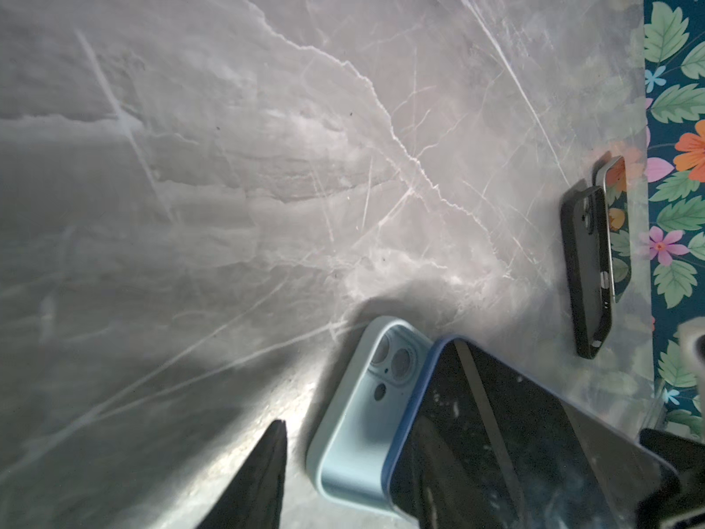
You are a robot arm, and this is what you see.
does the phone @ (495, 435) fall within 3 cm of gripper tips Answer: no
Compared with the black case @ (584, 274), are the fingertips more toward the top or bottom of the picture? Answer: The fingertips are nearer the bottom of the picture than the black case @ (584, 274).
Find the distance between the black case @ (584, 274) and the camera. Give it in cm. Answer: The depth is 27.8 cm.
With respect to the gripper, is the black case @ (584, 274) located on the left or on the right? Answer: Right, I think.
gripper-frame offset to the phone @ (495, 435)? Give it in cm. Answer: In the end effector's own frame, reaching the phone @ (495, 435) takes a move of 6.5 cm to the right, 3.3 cm down and 2.4 cm forward.
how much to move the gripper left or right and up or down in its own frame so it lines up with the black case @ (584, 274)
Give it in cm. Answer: Move 22.3 cm to the right and 4.3 cm down.
